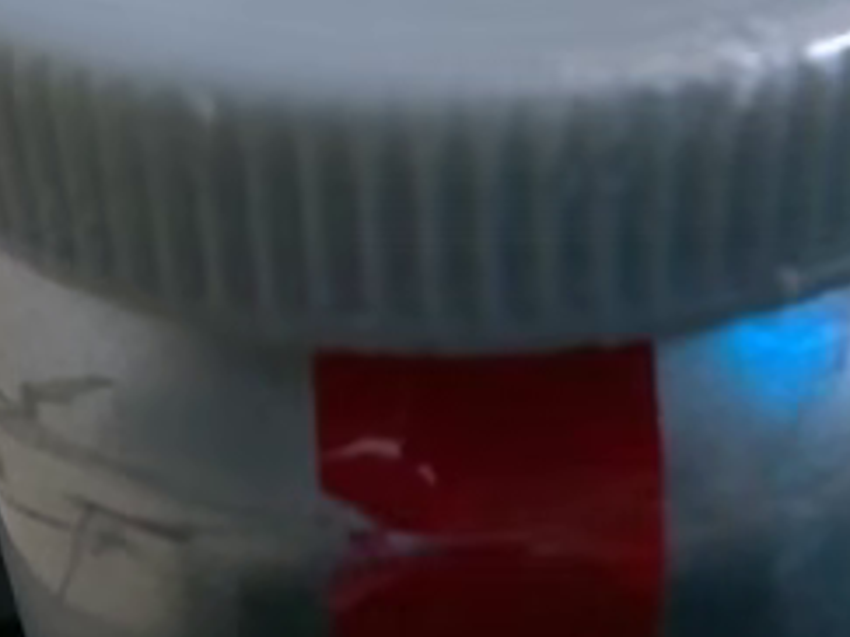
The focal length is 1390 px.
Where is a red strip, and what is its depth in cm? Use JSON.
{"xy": [494, 607], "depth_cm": 6.2}
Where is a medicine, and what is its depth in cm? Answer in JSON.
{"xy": [477, 134], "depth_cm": 5.3}
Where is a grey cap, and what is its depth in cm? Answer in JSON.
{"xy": [484, 29], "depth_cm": 5.5}
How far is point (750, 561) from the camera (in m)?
0.064
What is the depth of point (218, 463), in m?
0.063
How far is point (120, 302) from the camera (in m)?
0.061
